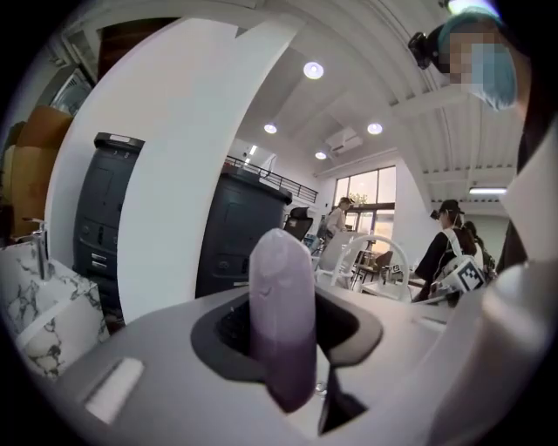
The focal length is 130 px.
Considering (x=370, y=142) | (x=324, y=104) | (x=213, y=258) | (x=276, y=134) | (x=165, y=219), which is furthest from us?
(x=276, y=134)

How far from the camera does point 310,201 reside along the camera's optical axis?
7.069 meters

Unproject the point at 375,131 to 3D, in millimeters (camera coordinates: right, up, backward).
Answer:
(3473, 3333, -3676)

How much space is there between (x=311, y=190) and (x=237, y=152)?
4.222m

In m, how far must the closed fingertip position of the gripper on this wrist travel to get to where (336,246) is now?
1.172

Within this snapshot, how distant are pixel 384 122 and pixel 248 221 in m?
5.932

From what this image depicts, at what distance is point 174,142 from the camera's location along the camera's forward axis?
9.81 inches

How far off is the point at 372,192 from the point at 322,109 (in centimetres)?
399.4

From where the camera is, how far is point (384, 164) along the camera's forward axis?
14.415 feet

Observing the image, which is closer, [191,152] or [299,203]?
[191,152]

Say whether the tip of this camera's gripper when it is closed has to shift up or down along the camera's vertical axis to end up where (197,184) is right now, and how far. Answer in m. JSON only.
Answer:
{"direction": "up", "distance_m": 0.145}

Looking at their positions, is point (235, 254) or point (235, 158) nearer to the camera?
point (235, 254)

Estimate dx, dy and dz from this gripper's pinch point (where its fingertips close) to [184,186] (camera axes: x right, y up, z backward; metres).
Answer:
(-0.246, 0.137, -0.164)

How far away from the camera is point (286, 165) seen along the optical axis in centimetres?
614.6

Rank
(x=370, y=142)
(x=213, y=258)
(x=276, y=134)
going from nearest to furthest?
(x=213, y=258) < (x=370, y=142) < (x=276, y=134)

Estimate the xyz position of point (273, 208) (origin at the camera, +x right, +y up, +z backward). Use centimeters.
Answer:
(-4.8, 7.1, -76.1)

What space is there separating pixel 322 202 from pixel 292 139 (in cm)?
366.0

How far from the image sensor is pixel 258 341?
0.072 meters

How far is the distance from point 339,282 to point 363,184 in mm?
6097

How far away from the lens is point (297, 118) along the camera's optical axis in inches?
183.69

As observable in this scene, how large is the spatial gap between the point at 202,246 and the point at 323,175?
7.530 meters

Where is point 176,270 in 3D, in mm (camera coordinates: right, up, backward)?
(-265, -126, -268)

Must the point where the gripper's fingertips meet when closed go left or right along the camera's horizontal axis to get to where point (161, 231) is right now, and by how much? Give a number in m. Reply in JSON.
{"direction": "left", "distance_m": 0.295}

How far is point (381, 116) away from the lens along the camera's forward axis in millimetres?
3204

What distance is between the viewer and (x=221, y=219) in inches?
22.94

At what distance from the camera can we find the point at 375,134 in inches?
161.69

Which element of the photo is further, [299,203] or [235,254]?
[299,203]
